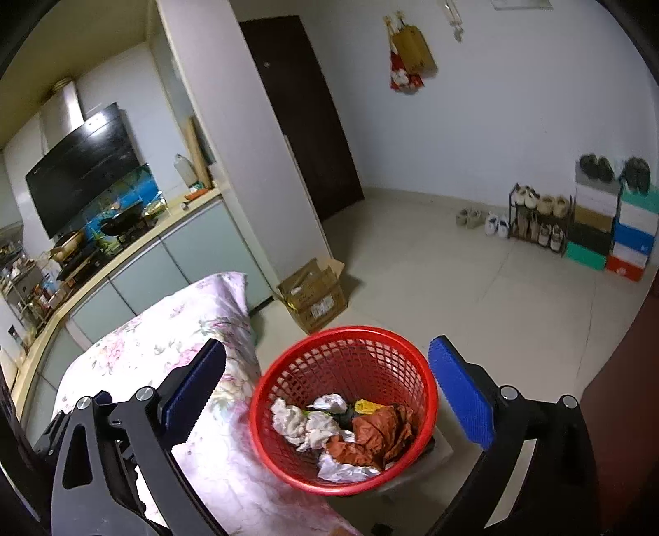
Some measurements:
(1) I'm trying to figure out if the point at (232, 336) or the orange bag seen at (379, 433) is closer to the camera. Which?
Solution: orange bag seen at (379, 433)
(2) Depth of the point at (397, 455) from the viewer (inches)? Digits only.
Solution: 8.1
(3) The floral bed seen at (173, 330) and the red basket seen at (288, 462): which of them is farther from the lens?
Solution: floral bed
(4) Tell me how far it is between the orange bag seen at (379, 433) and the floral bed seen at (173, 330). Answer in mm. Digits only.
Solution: 404
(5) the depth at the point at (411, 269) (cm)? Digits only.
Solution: 139.2
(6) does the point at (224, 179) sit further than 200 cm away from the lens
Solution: no
